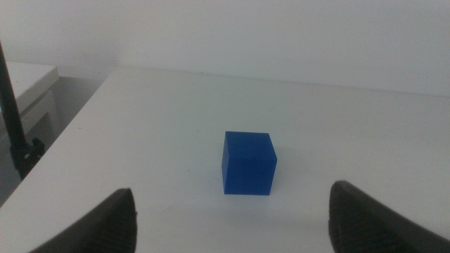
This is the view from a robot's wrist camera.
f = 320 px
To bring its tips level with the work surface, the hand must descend 15 centimeters.
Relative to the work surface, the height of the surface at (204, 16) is 11 centimeters.
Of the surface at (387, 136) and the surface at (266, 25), the surface at (387, 136) is lower.
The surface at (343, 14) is 14 centimeters above the work surface.
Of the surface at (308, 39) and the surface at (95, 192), the surface at (308, 39) is higher.
